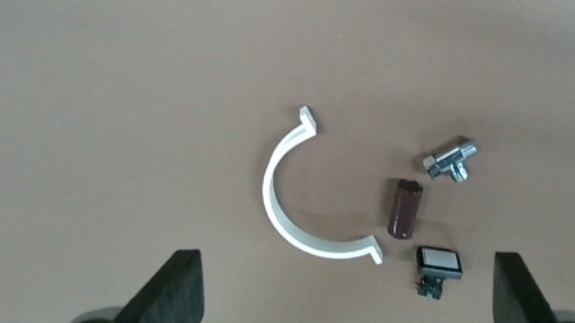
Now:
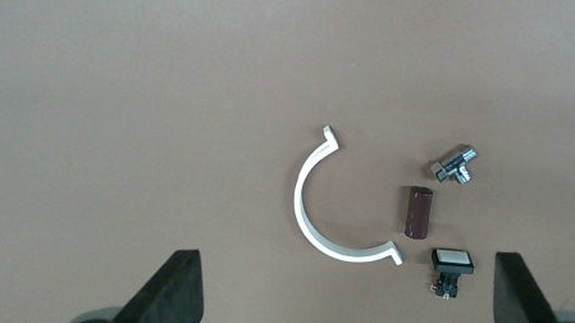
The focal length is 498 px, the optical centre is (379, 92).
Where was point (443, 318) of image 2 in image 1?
[425, 320]
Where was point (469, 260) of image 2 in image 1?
[457, 263]
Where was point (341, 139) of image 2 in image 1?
[320, 121]
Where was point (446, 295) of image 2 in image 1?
[429, 296]
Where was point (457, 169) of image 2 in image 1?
[454, 166]
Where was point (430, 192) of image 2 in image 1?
[420, 189]
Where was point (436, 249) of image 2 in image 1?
[421, 247]
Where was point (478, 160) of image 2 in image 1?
[478, 157]
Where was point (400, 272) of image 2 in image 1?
[379, 270]
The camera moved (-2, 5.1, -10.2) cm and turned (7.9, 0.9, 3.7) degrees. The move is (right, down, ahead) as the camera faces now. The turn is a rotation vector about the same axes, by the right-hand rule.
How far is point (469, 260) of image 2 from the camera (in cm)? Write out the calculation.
In image 1: (457, 263)
Lens distortion: small
With the camera's turn undone = (457, 263) rotated by (-7.9, -0.9, -3.7) degrees = (467, 338)
Shift in y = 338 - 260 = 78 px
Pixels from centre = 338 - 92 = 246 px
Depth = (focal length · move down - pixels from centre · move ahead) / shift = (498 · 5.1 - 246 · (-10.2)) / 78 = (2539.8 - (-2509.2)) / 78 = 5049 / 78 = 64.7 cm
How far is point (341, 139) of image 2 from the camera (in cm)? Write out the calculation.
In image 1: (320, 121)
Lens distortion: small
With the camera's turn undone = (320, 121) rotated by (-7.9, -0.9, -3.7) degrees = (315, 195)
Shift in y = 195 - 139 = 56 px
Pixels from centre = 195 - 92 = 103 px
Depth = (focal length · move down - pixels from centre · move ahead) / shift = (498 · 5.1 - 103 · (-10.2)) / 56 = (2539.8 - (-1050.6)) / 56 = 3590.4 / 56 = 64.1 cm
